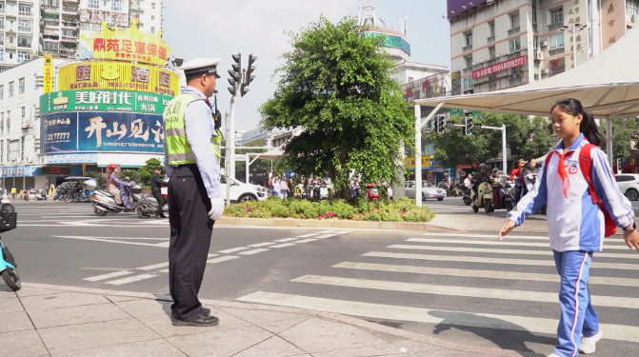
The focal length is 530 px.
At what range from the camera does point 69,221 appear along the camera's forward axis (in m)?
15.6

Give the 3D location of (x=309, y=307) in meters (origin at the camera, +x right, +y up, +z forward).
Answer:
(-0.09, -1.15, 4.77)

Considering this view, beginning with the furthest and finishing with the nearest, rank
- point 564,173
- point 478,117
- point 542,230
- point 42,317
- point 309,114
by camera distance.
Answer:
1. point 478,117
2. point 309,114
3. point 542,230
4. point 42,317
5. point 564,173

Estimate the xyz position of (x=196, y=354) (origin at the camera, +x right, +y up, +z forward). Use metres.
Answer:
(-0.73, -1.05, 3.19)

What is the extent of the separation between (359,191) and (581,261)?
11.1 meters

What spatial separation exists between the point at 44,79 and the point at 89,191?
27.5 metres

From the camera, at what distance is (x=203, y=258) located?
3932 mm

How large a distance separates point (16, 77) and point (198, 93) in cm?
6734

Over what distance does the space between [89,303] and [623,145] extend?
45.5 m

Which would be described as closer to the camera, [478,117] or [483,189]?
[483,189]

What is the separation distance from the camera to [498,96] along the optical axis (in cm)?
1461

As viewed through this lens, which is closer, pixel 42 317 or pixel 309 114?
pixel 42 317

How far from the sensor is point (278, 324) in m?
3.82

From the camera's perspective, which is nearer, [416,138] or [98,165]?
[416,138]

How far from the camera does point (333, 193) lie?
1491cm

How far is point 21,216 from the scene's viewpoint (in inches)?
714

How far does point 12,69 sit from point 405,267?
6798 centimetres

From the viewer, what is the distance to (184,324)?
379cm

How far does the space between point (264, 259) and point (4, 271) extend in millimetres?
3479

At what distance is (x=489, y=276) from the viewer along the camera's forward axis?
20.1ft

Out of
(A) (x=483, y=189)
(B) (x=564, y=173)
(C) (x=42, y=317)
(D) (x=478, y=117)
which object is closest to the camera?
(B) (x=564, y=173)

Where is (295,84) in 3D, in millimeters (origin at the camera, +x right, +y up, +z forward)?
(-627, 2482, 14070)

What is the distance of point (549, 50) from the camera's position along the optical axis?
163ft
